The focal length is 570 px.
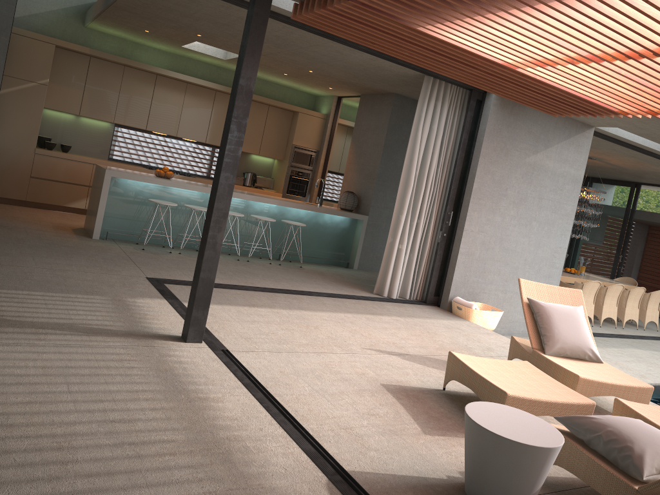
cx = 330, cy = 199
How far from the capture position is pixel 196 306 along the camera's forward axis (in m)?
4.07

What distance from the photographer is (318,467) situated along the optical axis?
271cm

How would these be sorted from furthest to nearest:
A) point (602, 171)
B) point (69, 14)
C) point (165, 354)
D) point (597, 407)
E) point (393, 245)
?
point (602, 171) → point (69, 14) → point (393, 245) → point (597, 407) → point (165, 354)

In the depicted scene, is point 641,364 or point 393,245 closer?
point 393,245

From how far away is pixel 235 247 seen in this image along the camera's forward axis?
27.0ft

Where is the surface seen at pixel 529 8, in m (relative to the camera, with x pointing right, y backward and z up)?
(1.38, -3.93, 1.32)

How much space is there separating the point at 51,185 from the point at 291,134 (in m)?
4.23

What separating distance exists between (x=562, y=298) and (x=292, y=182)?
6269 millimetres

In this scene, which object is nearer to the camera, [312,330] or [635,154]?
[312,330]

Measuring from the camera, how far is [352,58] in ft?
24.2

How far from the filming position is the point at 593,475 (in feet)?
9.23

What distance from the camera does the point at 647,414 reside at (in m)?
3.80

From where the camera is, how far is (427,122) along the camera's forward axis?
7.44m

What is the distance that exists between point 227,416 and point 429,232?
16.5 ft

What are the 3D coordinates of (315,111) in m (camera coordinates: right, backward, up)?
(-0.29, -11.43, 1.78)

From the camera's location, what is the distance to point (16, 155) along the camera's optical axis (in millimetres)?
8447

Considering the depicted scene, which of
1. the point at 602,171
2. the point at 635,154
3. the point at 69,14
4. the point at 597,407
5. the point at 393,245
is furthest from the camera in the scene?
the point at 602,171

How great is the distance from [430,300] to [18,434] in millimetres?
5836

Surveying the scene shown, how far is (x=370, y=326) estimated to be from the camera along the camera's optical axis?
19.0ft

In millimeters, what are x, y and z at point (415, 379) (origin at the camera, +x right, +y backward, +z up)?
(658, -4387, -1388)

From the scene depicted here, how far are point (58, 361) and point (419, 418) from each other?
2.21 metres

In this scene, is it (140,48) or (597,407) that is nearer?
(597,407)

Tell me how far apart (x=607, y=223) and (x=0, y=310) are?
49.6 feet
